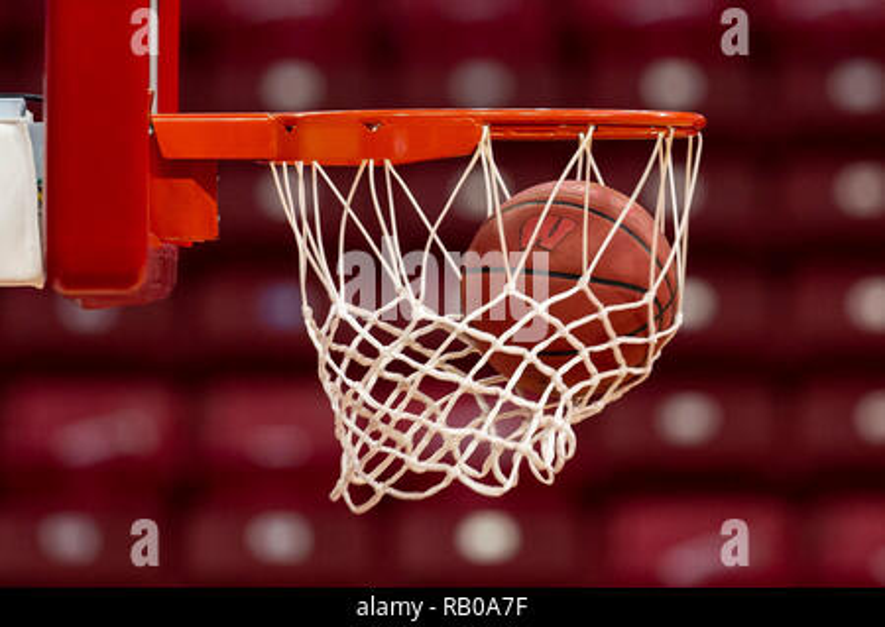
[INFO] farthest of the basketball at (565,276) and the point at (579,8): point at (579,8)
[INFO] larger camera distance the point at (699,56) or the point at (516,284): point at (699,56)
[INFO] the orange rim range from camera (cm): 158
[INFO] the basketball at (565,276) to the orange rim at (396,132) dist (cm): 25
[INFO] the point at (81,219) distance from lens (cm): 146
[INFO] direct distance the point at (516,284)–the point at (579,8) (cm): 72
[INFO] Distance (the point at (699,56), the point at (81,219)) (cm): 109
